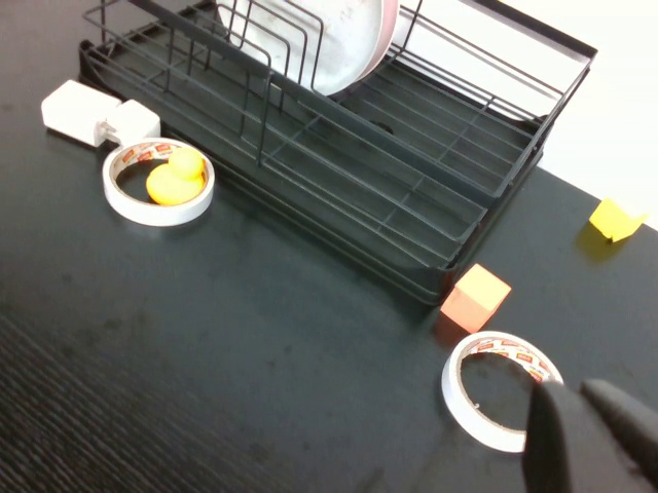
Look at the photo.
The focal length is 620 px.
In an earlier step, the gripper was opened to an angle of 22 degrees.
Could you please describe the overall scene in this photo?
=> A black wire dish rack holding a pale round plate stands on a dark surface. Around it are two white rings that look like rolls of tape, a yellow rounded object inside one of them, an orange block, a yellow block and a white blocky object. Part of a dark gripper shows at the lower right.
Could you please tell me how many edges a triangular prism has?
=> A triangular prism has nine edges.
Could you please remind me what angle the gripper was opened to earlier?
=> 22 degrees
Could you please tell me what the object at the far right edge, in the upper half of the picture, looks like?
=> A small yellow block
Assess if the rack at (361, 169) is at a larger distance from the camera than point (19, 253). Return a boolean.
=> true
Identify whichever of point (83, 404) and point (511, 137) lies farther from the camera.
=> point (511, 137)
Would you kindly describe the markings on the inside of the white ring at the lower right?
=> The inside of the ring has a repeated red or orange printed design on a pale background.
